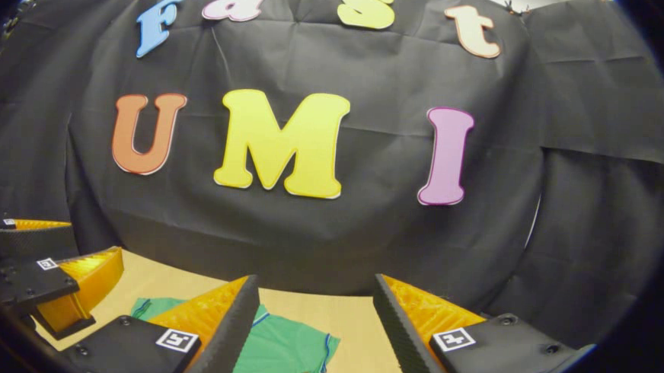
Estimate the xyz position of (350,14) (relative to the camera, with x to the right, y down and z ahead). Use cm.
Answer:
(7.0, -59.4, 57.2)

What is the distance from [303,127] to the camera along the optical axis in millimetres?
610

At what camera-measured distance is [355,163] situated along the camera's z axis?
62.3 cm

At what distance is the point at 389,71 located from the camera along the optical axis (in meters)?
0.597

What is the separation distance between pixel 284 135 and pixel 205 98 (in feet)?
0.898

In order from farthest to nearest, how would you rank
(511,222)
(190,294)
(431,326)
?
(511,222) → (190,294) → (431,326)

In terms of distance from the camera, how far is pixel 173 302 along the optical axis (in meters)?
0.487

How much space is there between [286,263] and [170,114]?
1.995 feet

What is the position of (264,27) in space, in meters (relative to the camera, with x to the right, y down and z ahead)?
(-0.195, -0.544, 0.565)

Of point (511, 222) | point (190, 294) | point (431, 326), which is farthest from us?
point (511, 222)

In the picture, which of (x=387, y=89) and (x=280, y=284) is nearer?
(x=387, y=89)

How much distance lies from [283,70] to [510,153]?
0.740 metres

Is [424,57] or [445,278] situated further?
[445,278]

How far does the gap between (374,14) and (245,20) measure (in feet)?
1.333

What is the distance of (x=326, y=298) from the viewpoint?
0.676 m

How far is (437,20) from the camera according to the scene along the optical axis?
1.871ft

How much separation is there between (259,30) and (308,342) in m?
0.967

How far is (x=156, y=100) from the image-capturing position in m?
0.565

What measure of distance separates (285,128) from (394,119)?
0.290 meters

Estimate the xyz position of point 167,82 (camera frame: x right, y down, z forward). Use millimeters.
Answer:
(-509, -362, 564)

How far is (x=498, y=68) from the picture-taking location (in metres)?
0.577

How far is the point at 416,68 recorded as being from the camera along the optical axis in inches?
23.44

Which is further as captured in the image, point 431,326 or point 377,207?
point 377,207
